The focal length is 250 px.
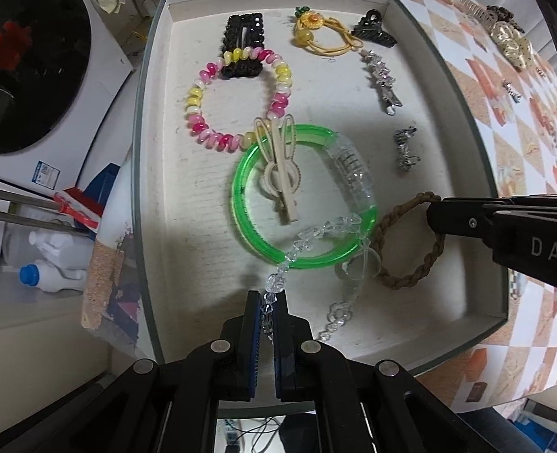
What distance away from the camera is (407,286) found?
13.4cm

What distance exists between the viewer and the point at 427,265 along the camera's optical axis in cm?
13.3

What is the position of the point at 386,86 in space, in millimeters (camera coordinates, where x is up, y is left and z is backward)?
(102, -80, -149)

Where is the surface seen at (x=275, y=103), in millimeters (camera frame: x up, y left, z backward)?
(71, 1, -131)

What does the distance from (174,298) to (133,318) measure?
37 millimetres

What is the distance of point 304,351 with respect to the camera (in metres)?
0.076

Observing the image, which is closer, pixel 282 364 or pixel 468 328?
pixel 282 364

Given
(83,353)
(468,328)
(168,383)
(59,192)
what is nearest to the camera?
(168,383)

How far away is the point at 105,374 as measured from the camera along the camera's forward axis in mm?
588

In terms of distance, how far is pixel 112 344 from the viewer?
0.411 ft

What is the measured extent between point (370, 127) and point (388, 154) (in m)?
0.022

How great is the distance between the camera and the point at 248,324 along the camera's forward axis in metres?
0.091

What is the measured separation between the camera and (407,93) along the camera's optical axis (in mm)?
155

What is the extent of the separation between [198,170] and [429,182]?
150 mm

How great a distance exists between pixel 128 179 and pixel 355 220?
14.4 cm

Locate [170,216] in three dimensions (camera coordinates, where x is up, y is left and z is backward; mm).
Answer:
(6, 61, -132)

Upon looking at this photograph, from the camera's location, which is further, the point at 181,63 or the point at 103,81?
the point at 103,81

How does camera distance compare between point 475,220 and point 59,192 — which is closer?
point 475,220

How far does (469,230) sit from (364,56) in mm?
150

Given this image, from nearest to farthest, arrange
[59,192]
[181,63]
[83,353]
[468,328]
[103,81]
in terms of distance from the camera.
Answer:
[468,328], [181,63], [83,353], [59,192], [103,81]

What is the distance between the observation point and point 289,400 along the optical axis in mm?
65

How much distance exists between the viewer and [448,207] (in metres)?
0.116

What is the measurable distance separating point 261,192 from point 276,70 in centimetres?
7.7
